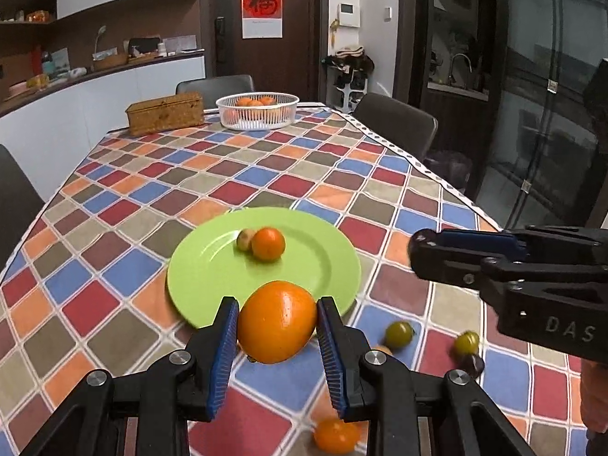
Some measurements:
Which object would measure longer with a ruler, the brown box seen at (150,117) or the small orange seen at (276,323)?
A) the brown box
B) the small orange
A) the brown box
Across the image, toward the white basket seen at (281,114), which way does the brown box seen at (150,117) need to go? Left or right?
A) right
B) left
A) right
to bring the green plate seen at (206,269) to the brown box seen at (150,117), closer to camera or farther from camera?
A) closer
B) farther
B) farther
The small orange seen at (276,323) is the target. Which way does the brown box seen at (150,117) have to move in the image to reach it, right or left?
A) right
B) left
A) right
